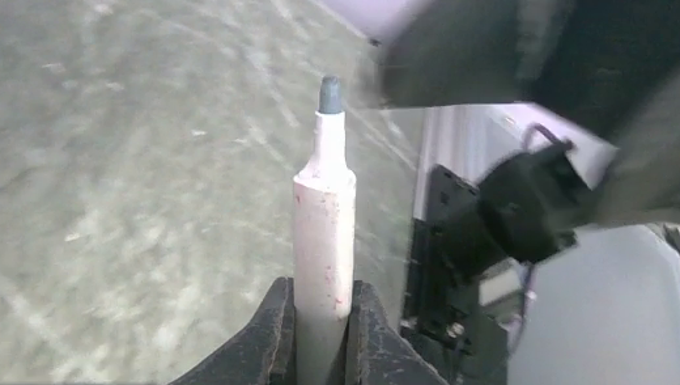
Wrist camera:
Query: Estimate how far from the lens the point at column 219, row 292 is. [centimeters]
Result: Roughly 38.4 centimeters.
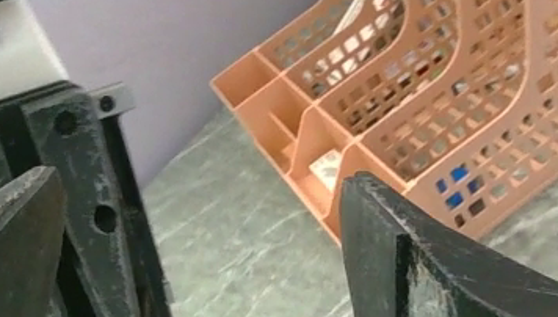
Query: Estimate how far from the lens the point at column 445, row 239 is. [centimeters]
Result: Roughly 10.3 centimeters.
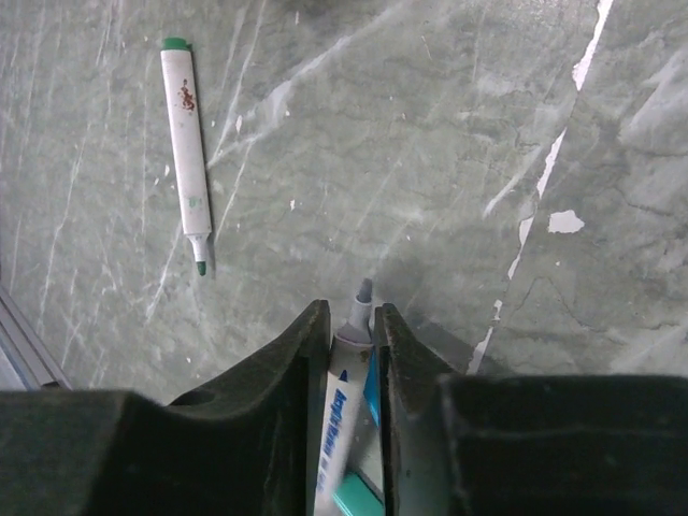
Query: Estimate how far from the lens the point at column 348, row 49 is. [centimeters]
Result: Roughly 16.2 centimeters.
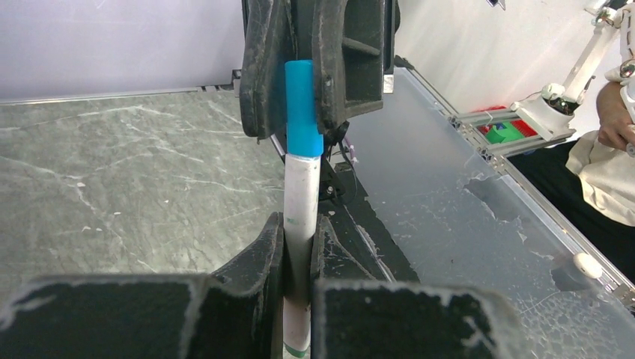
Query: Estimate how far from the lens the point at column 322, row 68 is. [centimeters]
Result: Roughly 9.0 centimeters.
